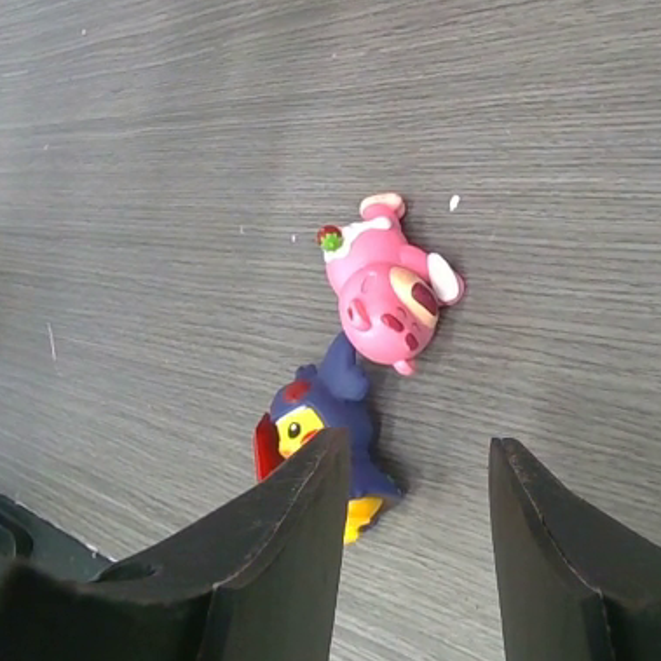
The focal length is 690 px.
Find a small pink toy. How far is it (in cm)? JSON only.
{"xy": [393, 285], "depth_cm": 22.2}
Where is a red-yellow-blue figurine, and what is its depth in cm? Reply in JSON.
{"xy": [327, 396], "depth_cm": 23.6}
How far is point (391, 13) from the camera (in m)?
0.270
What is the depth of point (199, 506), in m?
0.311
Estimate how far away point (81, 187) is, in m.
0.394
